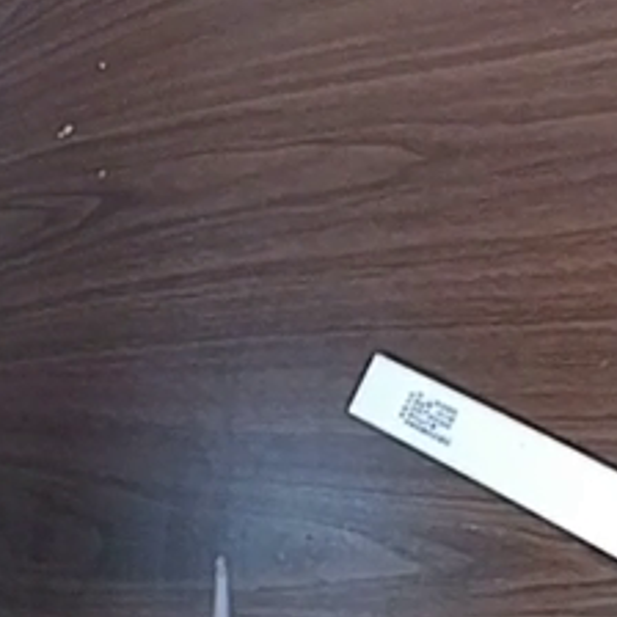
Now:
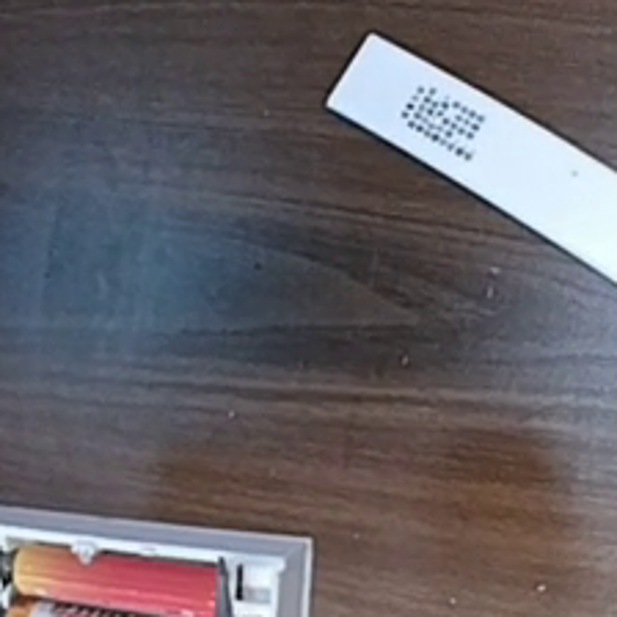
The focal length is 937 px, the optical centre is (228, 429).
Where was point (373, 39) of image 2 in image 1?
[378, 358]
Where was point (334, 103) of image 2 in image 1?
[354, 410]
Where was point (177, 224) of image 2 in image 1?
[254, 509]
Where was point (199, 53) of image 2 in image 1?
[263, 377]
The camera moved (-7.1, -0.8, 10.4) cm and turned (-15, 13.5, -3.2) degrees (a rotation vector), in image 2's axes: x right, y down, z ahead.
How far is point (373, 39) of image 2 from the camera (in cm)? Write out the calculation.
Match in image 1: (378, 358)
Lens distortion: too large to triangulate
Estimated depth ≈ 28.3 cm
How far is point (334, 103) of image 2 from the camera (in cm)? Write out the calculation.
Match in image 1: (354, 410)
Lens distortion: too large to triangulate
Estimated depth ≈ 28.9 cm
